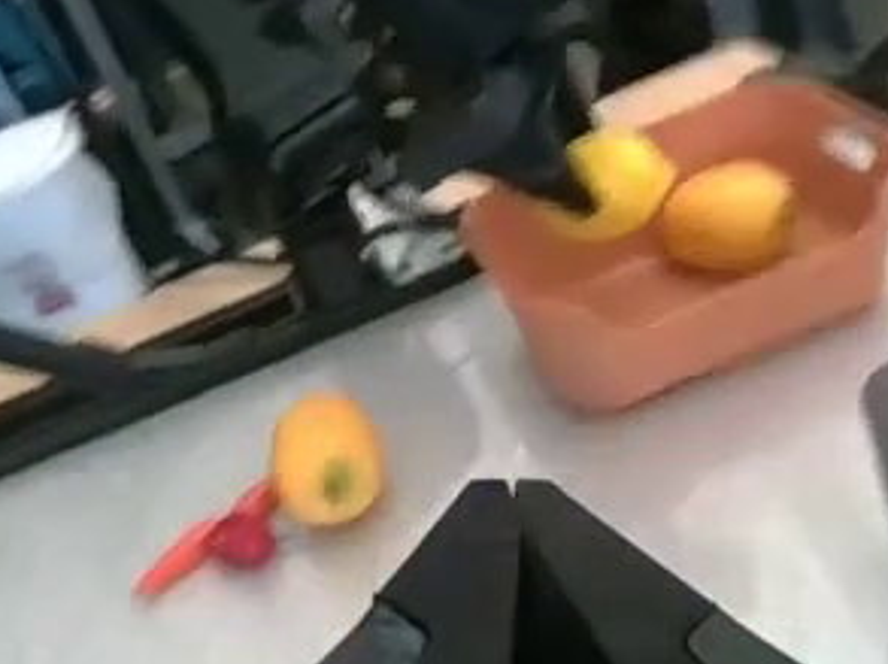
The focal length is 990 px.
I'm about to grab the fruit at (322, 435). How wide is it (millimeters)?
About 51 mm across.

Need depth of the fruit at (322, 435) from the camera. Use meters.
Around 0.476 m.

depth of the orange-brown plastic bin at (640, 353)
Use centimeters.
That's 46.9 cm.

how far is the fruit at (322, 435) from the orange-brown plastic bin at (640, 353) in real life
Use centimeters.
Approximately 15.7 cm.

